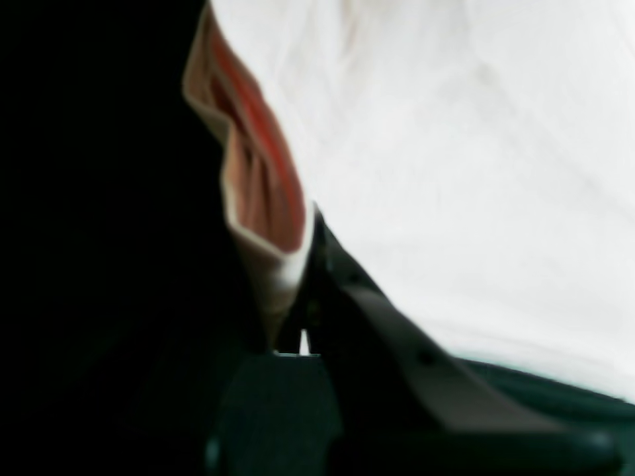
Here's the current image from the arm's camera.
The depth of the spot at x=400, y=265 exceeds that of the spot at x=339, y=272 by 7.6 cm.
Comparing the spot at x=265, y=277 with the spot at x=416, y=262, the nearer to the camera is the spot at x=265, y=277.
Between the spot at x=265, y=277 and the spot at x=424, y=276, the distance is 9.6 cm.
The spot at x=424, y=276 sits 16.7 cm from the camera.
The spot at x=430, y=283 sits 16.8 cm from the camera.
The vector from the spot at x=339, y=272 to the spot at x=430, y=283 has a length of 9.4 cm.
